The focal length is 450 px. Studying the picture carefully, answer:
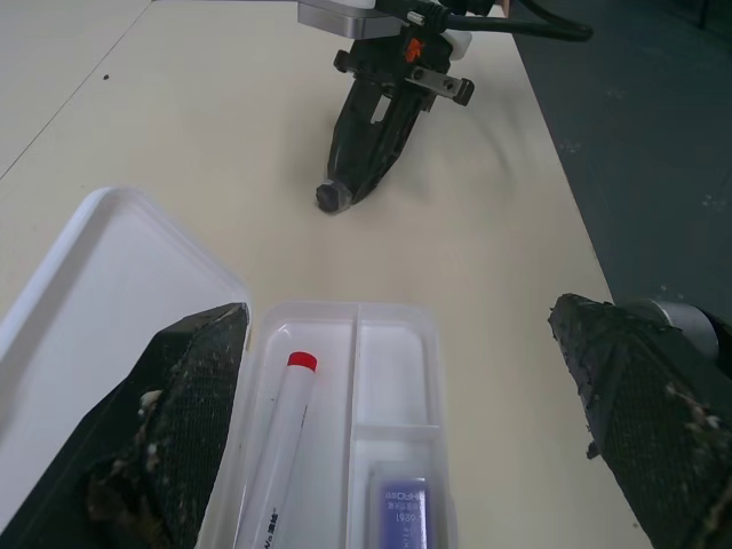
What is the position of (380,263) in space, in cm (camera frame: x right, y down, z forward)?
(0.8, -0.7, 25.1)

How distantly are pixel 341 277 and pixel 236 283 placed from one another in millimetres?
55

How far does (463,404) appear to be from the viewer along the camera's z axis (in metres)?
0.204

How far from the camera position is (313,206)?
27.9 cm

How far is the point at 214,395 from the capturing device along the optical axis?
0.081m

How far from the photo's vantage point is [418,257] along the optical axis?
0.831 feet

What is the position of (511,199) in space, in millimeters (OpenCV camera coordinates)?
(93, -49, 289)

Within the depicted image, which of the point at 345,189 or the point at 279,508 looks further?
the point at 345,189

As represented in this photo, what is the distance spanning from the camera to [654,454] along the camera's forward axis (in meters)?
0.068

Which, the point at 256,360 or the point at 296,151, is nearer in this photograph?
the point at 256,360

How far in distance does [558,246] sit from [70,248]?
0.790 feet

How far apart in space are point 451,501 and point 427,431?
0.096 feet

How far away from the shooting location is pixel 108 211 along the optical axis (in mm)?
149

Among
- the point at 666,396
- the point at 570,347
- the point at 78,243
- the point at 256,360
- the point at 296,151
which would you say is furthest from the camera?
the point at 296,151

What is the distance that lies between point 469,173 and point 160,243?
0.676 feet

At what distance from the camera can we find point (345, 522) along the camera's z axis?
172 mm

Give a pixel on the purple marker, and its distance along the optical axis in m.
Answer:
(404, 511), 0.162 m

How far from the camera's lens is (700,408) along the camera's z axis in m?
0.060
